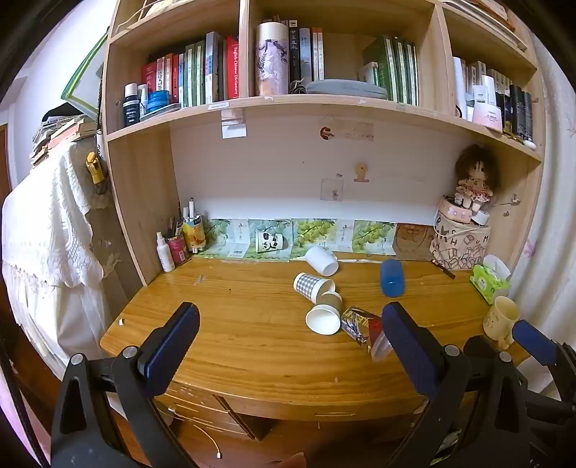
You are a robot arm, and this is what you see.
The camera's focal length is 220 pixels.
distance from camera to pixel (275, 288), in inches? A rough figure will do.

Maybe 23 in.

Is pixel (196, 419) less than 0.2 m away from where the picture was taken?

No.

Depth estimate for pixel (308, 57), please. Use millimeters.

378 mm, roughly.

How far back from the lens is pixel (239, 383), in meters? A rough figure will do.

About 0.33 m from the camera.

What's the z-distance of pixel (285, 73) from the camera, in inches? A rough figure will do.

Pixel (285, 73) sits about 13 in away.

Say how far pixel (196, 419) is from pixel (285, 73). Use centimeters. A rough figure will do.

Around 103 cm.

